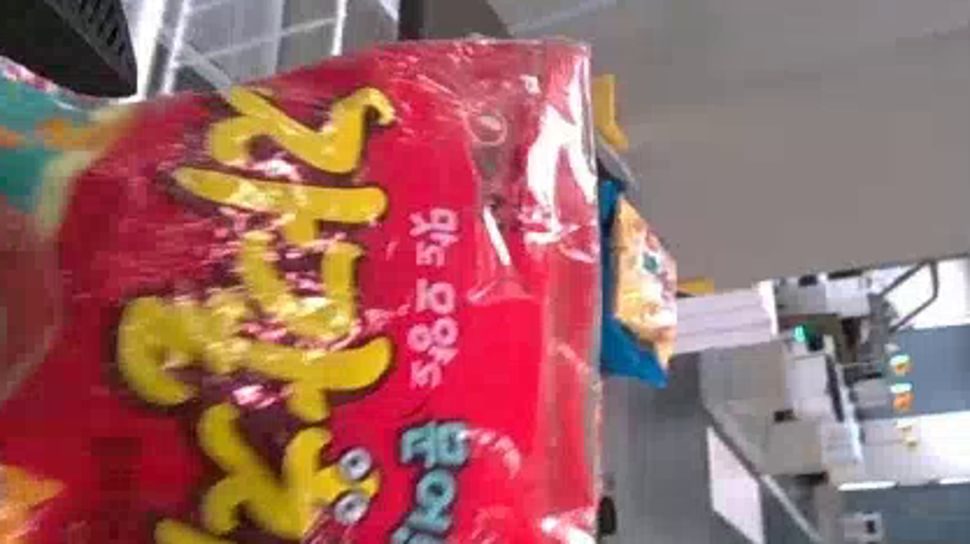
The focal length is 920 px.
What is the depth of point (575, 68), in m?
0.239
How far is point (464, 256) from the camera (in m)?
0.207
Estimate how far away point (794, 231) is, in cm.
186.8
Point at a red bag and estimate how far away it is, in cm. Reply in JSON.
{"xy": [312, 394], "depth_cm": 19.3}
